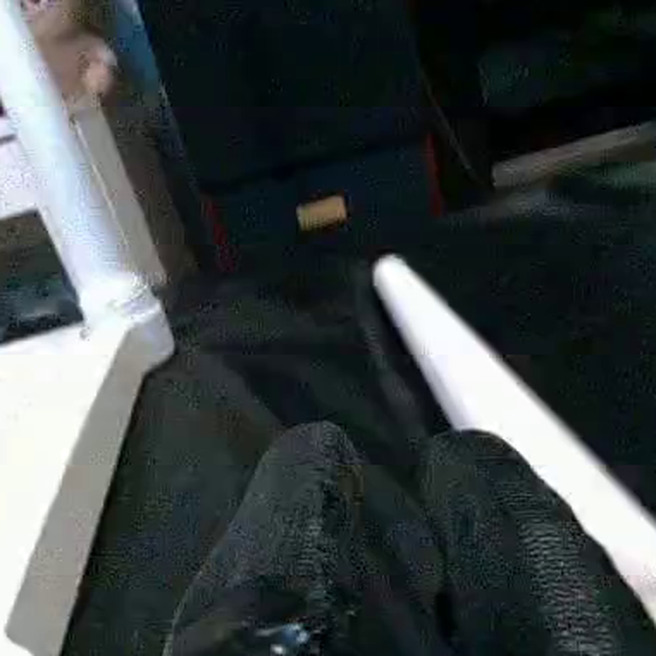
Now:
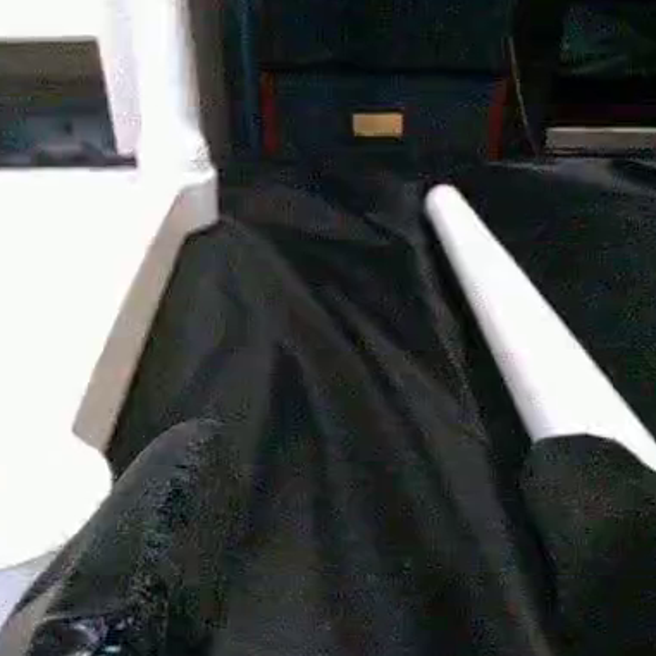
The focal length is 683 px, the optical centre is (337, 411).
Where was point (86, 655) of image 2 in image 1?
on the gripper
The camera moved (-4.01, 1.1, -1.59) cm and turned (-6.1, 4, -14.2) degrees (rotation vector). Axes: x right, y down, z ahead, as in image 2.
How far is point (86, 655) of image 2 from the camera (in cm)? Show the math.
Same point in image 1: it moves with the camera, so can't triangulate
Depth ≈ 6.2 cm
